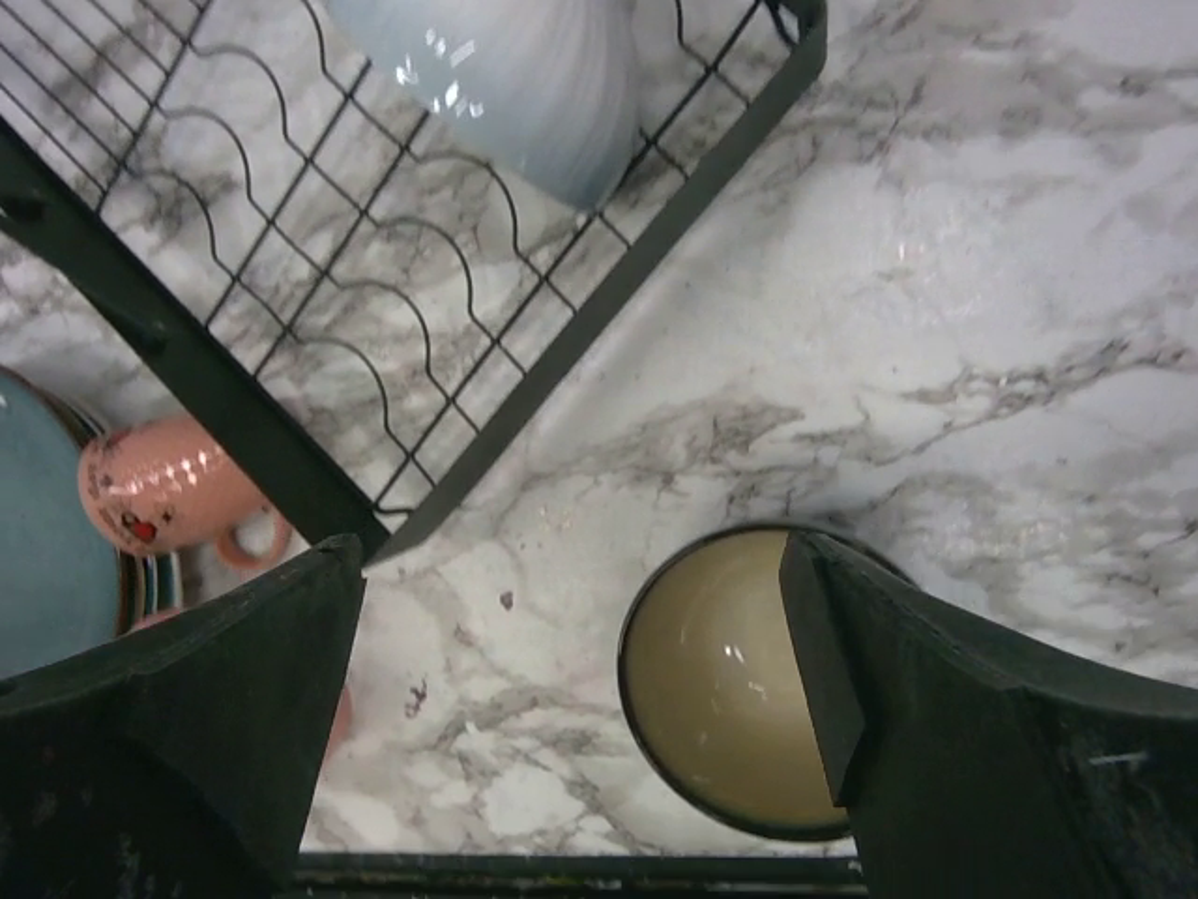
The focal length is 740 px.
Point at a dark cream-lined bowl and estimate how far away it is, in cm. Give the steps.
Pixel: (714, 697)
Edge pixels: (695, 544), (747, 830)
Span in the image = sqrt((747 - 695)**2 + (830 - 544)**2) = 291 px
True span ~ 11.5 cm
Depth = focal length * true span / span in the image = 740 * 11.5 / 291 = 29.2 cm
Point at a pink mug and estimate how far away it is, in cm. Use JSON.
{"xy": [160, 486], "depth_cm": 34.4}
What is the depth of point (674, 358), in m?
0.330
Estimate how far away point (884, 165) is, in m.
0.294
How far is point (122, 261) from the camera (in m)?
0.351
